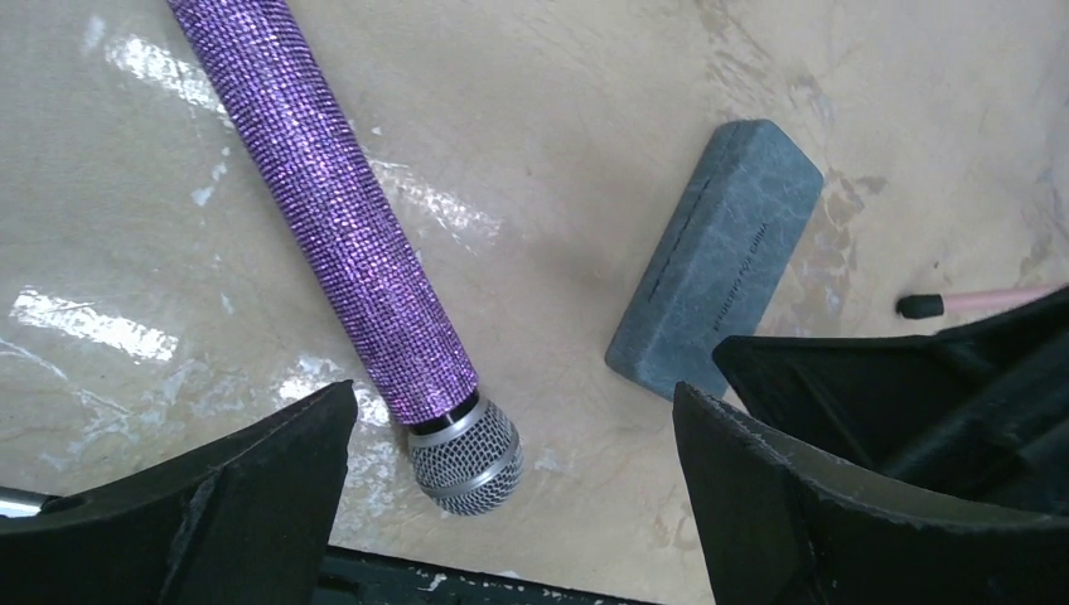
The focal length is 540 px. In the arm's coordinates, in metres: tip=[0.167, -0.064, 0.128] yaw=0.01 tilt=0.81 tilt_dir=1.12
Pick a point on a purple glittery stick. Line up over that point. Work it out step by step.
Purple glittery stick: at (242, 32)
Spot straight below the gripper: (435, 340)
Offset right in the picture ≈ -0.065 m
Offset up in the picture ≈ 0.111 m
Picture right, in the arm's axes = (cos(yaw), sin(yaw)) = (cos(0.01), sin(0.01)) = (1.000, 0.010)
Picture up, in the arm's axes = (-sin(yaw), cos(yaw)) = (-0.010, 1.000)
Move = offset right * picture right + offset up * picture up = -0.065 * (1.000, 0.010) + 0.111 * (-0.010, 1.000) = (-0.066, 0.110) m
Goal = tip + move = (0.167, -0.064) + (-0.066, 0.110) = (0.101, 0.046) m
Distance to move = sqrt((-0.066)^2 + 0.110^2) = 0.128 m
Already lined up (within 0.02 m)? 0.128 >= 0.02, so no
